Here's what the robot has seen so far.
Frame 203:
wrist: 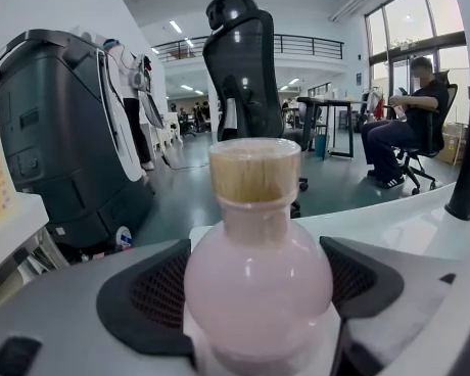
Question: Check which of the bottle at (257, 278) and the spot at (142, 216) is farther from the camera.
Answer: The spot at (142, 216).

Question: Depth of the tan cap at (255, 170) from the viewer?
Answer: Around 0.046 m.

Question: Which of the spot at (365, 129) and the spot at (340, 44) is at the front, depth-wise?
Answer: The spot at (365, 129).

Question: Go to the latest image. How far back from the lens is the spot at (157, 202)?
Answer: Around 1.122 m.

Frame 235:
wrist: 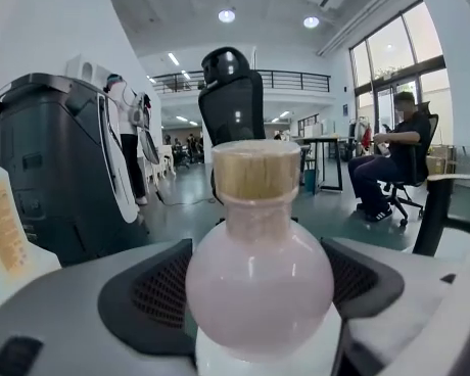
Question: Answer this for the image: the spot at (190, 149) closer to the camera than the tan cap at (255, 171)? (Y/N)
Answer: N.

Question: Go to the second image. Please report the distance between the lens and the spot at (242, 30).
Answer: Around 3.789 m.

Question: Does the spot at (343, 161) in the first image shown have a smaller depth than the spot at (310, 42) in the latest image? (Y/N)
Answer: Y.

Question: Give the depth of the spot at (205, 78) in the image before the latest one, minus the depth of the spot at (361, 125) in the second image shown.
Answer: 1.191 m.

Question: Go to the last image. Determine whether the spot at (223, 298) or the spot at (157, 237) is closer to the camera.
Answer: The spot at (223, 298).

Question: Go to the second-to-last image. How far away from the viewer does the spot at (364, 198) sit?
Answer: Around 0.905 m.

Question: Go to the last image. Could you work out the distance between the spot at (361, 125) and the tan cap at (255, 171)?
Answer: Around 5.437 m.

